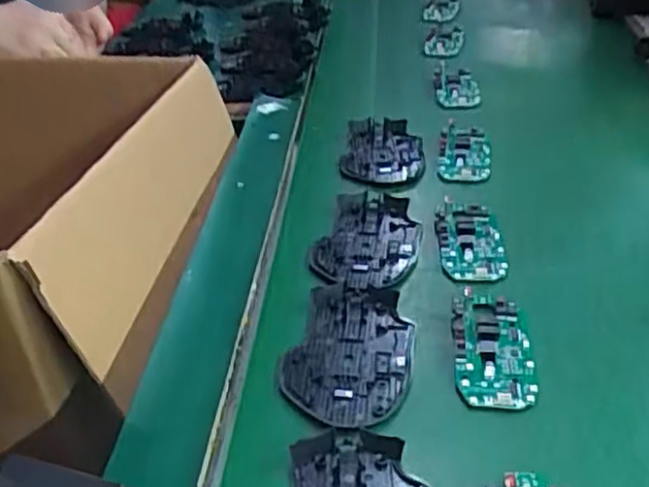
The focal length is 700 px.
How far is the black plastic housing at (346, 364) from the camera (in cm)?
43.2
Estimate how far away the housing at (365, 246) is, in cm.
52.6
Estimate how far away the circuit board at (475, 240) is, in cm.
51.7
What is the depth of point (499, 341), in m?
0.422
